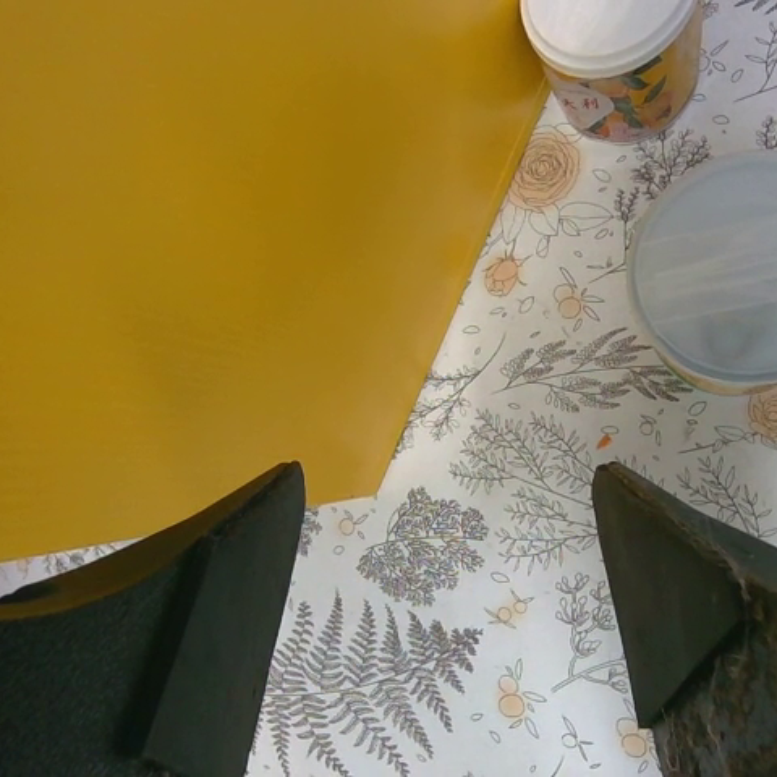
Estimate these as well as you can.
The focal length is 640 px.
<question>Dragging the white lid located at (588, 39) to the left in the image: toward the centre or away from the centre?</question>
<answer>Toward the centre</answer>
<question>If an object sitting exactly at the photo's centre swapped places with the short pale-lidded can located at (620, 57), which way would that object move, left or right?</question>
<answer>Right</answer>
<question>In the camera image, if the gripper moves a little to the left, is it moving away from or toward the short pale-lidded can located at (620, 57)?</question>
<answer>Away from</answer>
